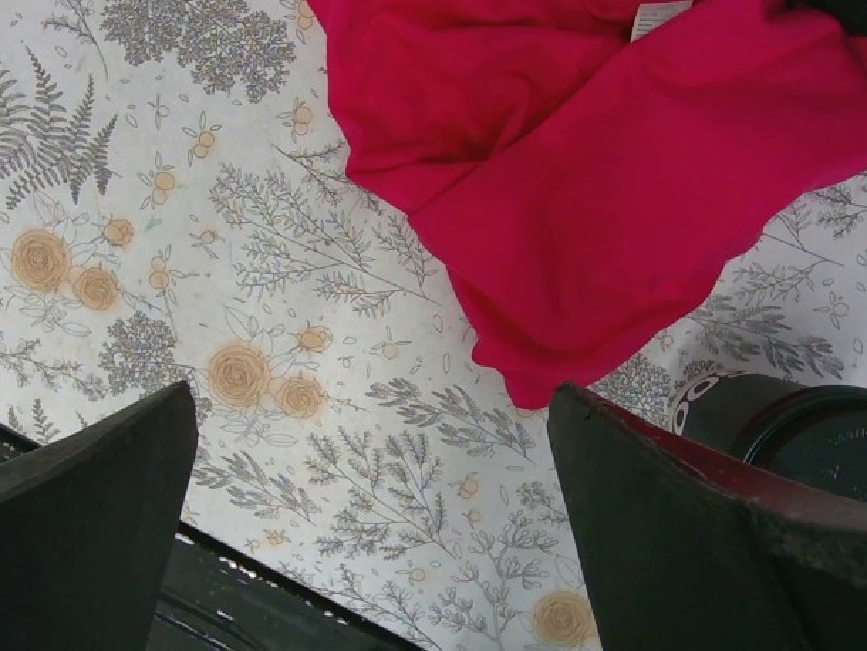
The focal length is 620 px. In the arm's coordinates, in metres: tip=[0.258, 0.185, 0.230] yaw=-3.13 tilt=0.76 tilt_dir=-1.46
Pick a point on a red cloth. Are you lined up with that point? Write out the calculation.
Red cloth: at (587, 159)
Spot straight below the gripper: (412, 300)
Offset right in the image ≈ 0.094 m
Offset up in the image ≈ 0.078 m
Image right, in the arm's axes = (cos(yaw), sin(yaw)) = (cos(-3.13), sin(-3.13)) = (-1.000, -0.012)
Image up, in the arm's axes = (-sin(yaw), cos(yaw)) = (0.012, -1.000)
Move = offset right · image right + offset up · image up = 0.094 · (-1.000, -0.012) + 0.078 · (0.012, -1.000) = (-0.093, -0.079) m
New position = tip + move = (0.258, 0.185) + (-0.093, -0.079) = (0.165, 0.106) m
Length of the move = √((-0.093)² + (-0.079)²) = 0.122 m
Lined up (within 0.02 m)? 0.122 ≥ 0.02, so no
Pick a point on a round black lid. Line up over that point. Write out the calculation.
Round black lid: at (852, 448)
Spot straight below the gripper: (412, 300)
Offset right in the image ≈ 0.183 m
Offset up in the image ≈ -0.048 m
Image right, in the arm's axes = (cos(yaw), sin(yaw)) = (cos(-3.13), sin(-3.13)) = (-1.000, -0.012)
Image up, in the arm's axes = (-sin(yaw), cos(yaw)) = (0.012, -1.000)
Move = offset right · image right + offset up · image up = 0.183 · (-1.000, -0.012) + (-0.048) · (0.012, -1.000) = (-0.184, 0.046) m
New position = tip + move = (0.258, 0.185) + (-0.184, 0.046) = (0.074, 0.231) m
Length of the move = √((-0.184)² + 0.046²) = 0.190 m
Lined up before moving (within 0.02 m)? 0.190 ≥ 0.02, so no
